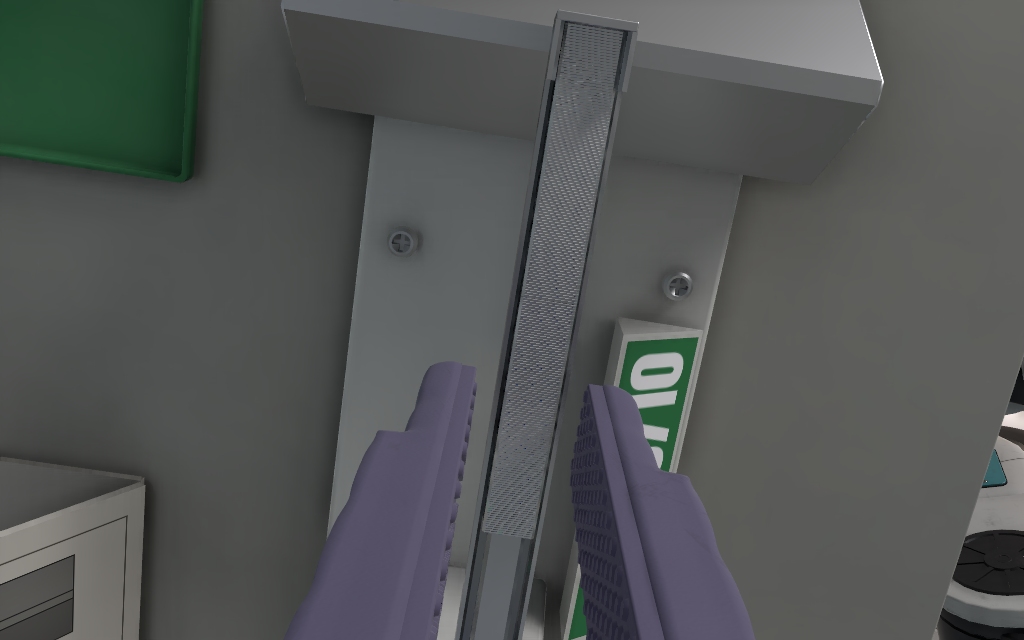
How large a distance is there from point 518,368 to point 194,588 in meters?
0.177

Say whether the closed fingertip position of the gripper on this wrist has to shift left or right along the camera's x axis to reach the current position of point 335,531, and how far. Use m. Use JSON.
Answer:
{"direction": "left", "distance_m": 0.027}

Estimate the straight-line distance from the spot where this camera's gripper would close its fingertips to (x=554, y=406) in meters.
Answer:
0.008

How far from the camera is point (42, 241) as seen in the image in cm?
28.3

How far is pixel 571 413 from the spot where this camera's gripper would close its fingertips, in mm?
77

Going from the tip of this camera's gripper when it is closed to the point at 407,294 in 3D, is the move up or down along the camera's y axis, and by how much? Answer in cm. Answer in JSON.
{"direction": "up", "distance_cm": 3.2}

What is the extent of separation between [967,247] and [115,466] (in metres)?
0.288

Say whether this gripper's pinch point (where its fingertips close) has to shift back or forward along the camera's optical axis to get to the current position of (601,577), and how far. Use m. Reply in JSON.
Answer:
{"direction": "back", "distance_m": 0.062}

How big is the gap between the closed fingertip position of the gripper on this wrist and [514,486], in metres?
0.019

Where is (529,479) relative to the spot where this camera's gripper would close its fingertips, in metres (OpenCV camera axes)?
(0.001, 0.015, 0.008)

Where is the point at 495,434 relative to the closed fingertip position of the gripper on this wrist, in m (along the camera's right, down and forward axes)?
(-0.007, 0.004, 0.010)

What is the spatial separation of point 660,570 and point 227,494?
0.217 m

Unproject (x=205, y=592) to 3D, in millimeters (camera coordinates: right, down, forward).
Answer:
(-108, 96, 315)

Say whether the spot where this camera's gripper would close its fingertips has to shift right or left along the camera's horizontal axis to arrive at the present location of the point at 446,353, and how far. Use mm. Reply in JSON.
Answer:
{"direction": "left", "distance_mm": 23}

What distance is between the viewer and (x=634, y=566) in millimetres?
127

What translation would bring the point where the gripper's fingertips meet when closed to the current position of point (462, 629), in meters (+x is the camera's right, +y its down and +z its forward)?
(-0.016, 0.056, 0.024)

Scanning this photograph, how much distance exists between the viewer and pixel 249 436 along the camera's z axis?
0.982ft

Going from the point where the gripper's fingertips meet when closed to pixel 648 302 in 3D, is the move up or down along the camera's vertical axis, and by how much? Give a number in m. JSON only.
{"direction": "up", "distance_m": 0.029}

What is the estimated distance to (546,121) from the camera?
0.648 ft

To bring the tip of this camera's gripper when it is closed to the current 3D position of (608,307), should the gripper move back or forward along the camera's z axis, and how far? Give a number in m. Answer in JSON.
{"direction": "forward", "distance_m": 0.066}
